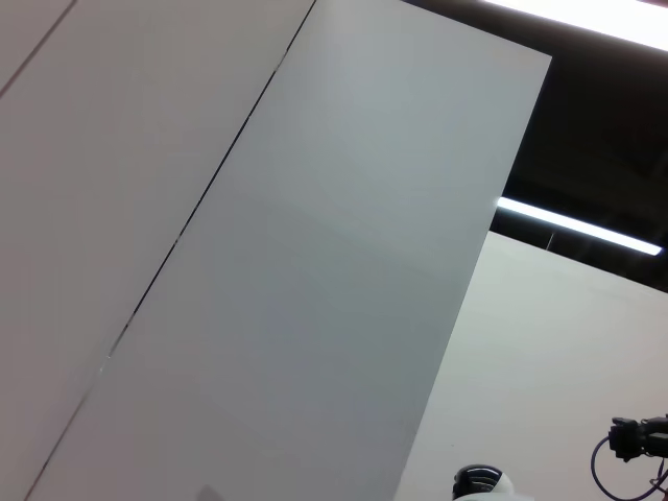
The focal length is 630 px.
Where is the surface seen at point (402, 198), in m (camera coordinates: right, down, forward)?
(0.109, -0.079, 0.923)

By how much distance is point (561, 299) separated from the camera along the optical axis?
8.374 ft

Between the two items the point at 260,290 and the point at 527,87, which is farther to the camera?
the point at 527,87

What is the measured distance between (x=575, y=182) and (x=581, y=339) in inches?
45.70

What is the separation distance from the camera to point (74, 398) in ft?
2.510

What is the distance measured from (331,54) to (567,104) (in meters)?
2.329

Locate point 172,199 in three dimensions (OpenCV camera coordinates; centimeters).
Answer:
(-19.9, -6.9, 82.3)

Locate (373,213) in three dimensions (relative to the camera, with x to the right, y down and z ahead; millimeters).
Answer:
(66, -57, 911)

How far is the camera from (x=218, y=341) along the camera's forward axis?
0.821 meters

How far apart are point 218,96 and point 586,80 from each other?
8.242 feet

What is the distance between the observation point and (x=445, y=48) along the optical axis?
40.89 inches

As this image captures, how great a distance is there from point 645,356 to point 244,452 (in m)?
2.181

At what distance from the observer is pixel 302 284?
2.820 ft

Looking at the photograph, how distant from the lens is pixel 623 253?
11.256ft

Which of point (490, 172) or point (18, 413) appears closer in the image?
point (18, 413)

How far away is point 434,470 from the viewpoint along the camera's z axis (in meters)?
2.246

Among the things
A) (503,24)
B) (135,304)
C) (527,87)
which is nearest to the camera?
(135,304)

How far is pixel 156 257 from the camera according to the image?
836 mm

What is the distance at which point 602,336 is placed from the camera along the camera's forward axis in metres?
2.518

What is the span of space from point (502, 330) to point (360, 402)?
1803mm

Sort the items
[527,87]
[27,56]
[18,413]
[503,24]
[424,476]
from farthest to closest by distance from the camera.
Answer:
[503,24] > [424,476] > [527,87] > [18,413] > [27,56]

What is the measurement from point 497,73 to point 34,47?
733 millimetres
